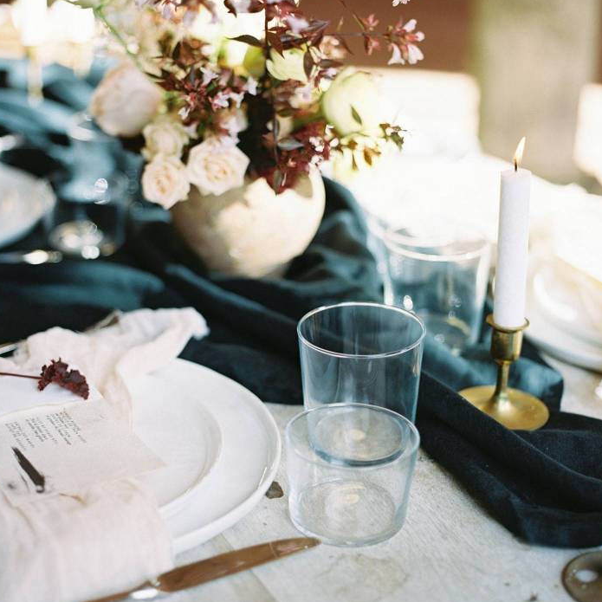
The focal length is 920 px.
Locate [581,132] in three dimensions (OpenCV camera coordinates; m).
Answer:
(1.29, -0.77, 4.23)

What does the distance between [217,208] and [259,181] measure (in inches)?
2.7

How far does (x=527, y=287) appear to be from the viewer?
1.27 m

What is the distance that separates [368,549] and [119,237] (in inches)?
33.9

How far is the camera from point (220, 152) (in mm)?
1163

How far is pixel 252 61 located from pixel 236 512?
25.3 inches

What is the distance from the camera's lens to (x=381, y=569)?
2.60ft

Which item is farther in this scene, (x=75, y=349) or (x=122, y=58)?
(x=122, y=58)

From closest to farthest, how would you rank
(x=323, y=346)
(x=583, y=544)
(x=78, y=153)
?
(x=583, y=544) → (x=323, y=346) → (x=78, y=153)

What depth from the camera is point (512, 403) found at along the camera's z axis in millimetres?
1058

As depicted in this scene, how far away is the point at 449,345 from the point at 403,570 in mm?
466

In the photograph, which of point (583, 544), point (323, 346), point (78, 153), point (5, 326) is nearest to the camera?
point (583, 544)

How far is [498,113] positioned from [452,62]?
135 centimetres

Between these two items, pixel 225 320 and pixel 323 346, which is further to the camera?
pixel 225 320

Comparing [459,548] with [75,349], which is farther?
[75,349]

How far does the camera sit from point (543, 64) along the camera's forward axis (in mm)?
3344

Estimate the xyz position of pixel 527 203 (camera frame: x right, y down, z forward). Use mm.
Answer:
(222, -96, 901)

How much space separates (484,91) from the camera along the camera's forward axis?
138 inches

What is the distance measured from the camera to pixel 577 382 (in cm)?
114

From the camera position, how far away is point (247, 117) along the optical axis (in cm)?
121

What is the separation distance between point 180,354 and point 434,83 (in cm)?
354

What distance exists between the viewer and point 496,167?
5.46 ft

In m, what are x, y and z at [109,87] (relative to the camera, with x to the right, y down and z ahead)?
(-0.26, -0.29, 1.27)
